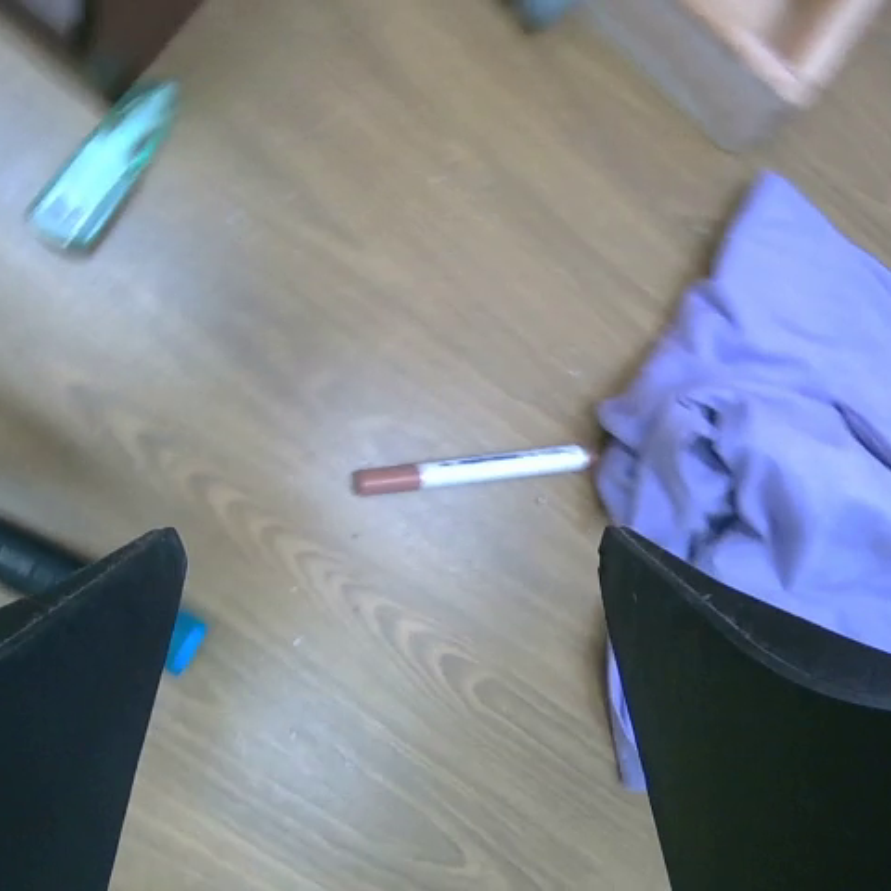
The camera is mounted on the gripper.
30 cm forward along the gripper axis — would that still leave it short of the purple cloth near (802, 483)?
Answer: No
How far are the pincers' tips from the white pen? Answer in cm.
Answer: ~21.2 cm
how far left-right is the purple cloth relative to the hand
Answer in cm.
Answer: Right by 18.1 cm
